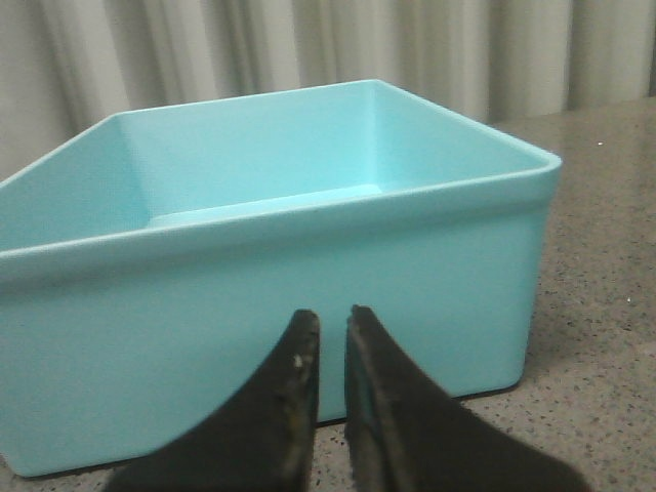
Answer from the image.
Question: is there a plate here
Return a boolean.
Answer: false

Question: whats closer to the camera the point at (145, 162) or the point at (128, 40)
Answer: the point at (145, 162)

